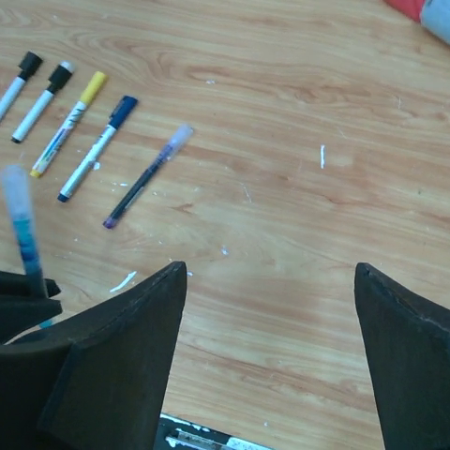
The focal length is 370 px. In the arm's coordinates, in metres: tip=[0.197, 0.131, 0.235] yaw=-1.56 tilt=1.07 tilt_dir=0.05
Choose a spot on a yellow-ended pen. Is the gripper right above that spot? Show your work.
Yellow-ended pen: pixel (99, 77)
Going straight down, the gripper lands at: (282, 286)
Gap right in the image: about -0.209 m
Gap up in the image: about 0.237 m
Image right, in the arm's axes = (cos(yaw), sin(yaw)) = (cos(-1.56), sin(-1.56)) = (0.011, -1.000)
Image up, in the arm's axes = (-sin(yaw), cos(yaw)) = (1.000, 0.011)
Move = gap right * image right + gap up * image up = -0.209 * (0.011, -1.000) + 0.237 * (1.000, 0.011) = (0.235, 0.212) m
New position = tip + move = (0.197, 0.131) + (0.235, 0.212) = (0.432, 0.343) m
Length of the move = sqrt(0.235^2 + 0.212^2) = 0.316 m
Lined up (within 0.02 m)? 0.316 >= 0.02, so no
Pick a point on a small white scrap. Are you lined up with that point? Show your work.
Small white scrap: pixel (132, 274)
Going straight down, the gripper lands at: (282, 286)
Gap right in the image: about -0.158 m
Gap up in the image: about 0.013 m
Image right, in the arm's axes = (cos(yaw), sin(yaw)) = (cos(-1.56), sin(-1.56)) = (0.011, -1.000)
Image up, in the arm's axes = (-sin(yaw), cos(yaw)) = (1.000, 0.011)
Move = gap right * image right + gap up * image up = -0.158 * (0.011, -1.000) + 0.013 * (1.000, 0.011) = (0.011, 0.158) m
New position = tip + move = (0.197, 0.131) + (0.011, 0.158) = (0.208, 0.289) m
Length of the move = sqrt(0.011^2 + 0.158^2) = 0.158 m
Lined up (within 0.02 m)? 0.158 >= 0.02, so no
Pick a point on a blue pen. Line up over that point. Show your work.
Blue pen: pixel (128, 102)
Going straight down, the gripper lands at: (282, 286)
Gap right in the image: about -0.172 m
Gap up in the image: about 0.204 m
Image right, in the arm's axes = (cos(yaw), sin(yaw)) = (cos(-1.56), sin(-1.56)) = (0.011, -1.000)
Image up, in the arm's axes = (-sin(yaw), cos(yaw)) = (1.000, 0.011)
Move = gap right * image right + gap up * image up = -0.172 * (0.011, -1.000) + 0.204 * (1.000, 0.011) = (0.202, 0.174) m
New position = tip + move = (0.197, 0.131) + (0.202, 0.174) = (0.399, 0.305) m
Length of the move = sqrt(0.202^2 + 0.174^2) = 0.267 m
Lined up before moving (within 0.02 m)? 0.267 >= 0.02, so no
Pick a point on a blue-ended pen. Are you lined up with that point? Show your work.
Blue-ended pen: pixel (185, 131)
Going straight down, the gripper lands at: (282, 286)
Gap right in the image: about -0.106 m
Gap up in the image: about 0.168 m
Image right, in the arm's axes = (cos(yaw), sin(yaw)) = (cos(-1.56), sin(-1.56)) = (0.011, -1.000)
Image up, in the arm's axes = (-sin(yaw), cos(yaw)) = (1.000, 0.011)
Move = gap right * image right + gap up * image up = -0.106 * (0.011, -1.000) + 0.168 * (1.000, 0.011) = (0.167, 0.108) m
New position = tip + move = (0.197, 0.131) + (0.167, 0.108) = (0.364, 0.239) m
Length of the move = sqrt(0.167^2 + 0.108^2) = 0.199 m
Lined up (within 0.02 m)? 0.199 >= 0.02, so no
